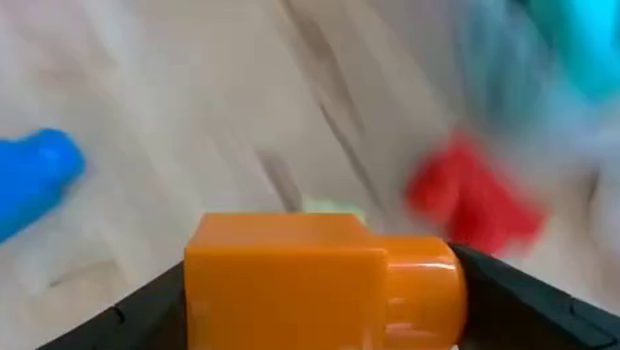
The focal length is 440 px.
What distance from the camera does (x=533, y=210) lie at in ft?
0.70

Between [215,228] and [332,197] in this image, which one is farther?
[332,197]

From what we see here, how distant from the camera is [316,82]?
0.25 m

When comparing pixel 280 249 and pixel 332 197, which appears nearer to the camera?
pixel 280 249

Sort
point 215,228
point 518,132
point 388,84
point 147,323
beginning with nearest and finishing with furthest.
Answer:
1. point 147,323
2. point 215,228
3. point 518,132
4. point 388,84

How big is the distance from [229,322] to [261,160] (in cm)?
16.1

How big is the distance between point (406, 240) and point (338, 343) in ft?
0.09

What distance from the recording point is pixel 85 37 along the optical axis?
23.4 cm

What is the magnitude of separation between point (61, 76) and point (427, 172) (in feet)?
0.65

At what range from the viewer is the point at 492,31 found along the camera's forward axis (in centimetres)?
20.4

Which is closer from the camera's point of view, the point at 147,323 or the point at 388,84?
the point at 147,323

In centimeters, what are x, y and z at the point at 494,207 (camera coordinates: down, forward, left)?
(1.6, 21.2, -8.9)

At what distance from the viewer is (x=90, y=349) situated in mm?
58

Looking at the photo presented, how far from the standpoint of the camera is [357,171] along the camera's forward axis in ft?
0.79

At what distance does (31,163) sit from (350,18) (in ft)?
0.60

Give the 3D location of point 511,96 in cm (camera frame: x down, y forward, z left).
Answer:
(-3.8, 21.5, -9.7)

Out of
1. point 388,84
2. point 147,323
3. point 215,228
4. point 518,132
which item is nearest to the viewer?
point 147,323

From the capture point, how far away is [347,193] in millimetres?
236

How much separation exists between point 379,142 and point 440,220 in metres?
0.05

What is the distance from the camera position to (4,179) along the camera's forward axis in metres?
0.18

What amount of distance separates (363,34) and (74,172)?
172mm

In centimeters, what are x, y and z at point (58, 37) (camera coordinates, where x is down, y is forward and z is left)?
(-7.4, 23.3, 13.5)

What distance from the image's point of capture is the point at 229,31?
24.6 centimetres
